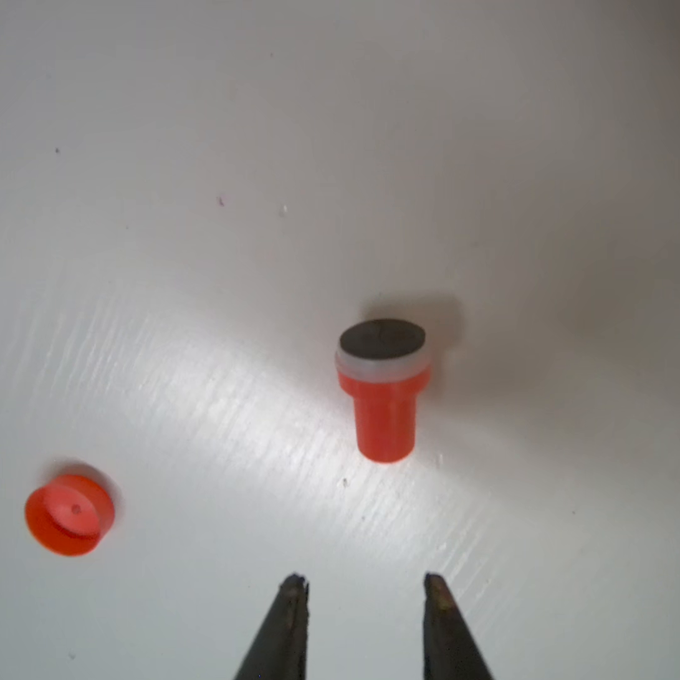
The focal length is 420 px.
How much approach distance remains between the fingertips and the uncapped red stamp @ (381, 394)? 1.3 in.
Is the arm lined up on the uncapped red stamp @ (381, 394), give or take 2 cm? No.
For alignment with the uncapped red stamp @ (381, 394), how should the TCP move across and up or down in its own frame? 0.1 in to the right, 1.3 in up.
